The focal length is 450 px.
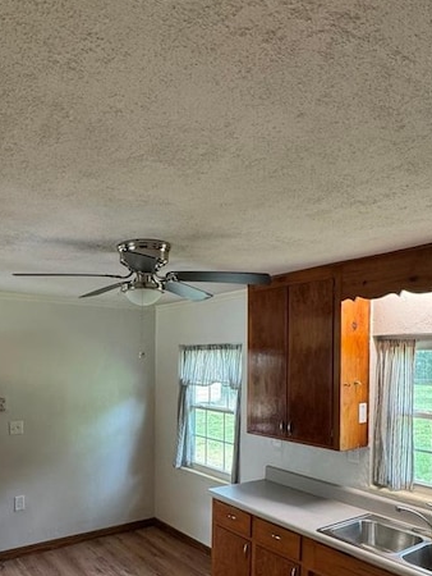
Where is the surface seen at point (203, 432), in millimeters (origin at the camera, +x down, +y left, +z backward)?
(1450, 129, -4358)

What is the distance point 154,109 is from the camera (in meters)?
1.14

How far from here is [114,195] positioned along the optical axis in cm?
166

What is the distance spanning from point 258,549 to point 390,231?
203 cm

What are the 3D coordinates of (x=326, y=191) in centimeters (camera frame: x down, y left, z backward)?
(-31, -37, -172)

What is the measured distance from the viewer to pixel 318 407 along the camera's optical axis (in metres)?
2.93

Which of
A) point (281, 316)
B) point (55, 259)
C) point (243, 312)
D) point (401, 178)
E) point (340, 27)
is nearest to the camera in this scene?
point (340, 27)

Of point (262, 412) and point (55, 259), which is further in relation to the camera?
point (262, 412)

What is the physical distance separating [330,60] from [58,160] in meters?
0.77

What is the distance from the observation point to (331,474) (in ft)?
10.3

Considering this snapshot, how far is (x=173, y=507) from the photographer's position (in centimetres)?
447

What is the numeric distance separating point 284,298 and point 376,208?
1.41m

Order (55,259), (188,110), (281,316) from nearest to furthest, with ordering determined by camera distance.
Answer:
(188,110), (55,259), (281,316)

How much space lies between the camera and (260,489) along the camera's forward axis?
3.25 m

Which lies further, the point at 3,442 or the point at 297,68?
the point at 3,442

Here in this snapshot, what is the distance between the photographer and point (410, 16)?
2.97 feet

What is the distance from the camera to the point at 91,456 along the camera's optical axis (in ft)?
14.2

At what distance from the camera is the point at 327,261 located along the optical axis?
9.66 ft

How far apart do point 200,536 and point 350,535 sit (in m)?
2.01

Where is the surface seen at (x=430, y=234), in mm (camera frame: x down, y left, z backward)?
(-213, -980, -2349)

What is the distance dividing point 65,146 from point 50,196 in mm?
394

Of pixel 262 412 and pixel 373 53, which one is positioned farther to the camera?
pixel 262 412

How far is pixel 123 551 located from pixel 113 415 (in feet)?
4.41
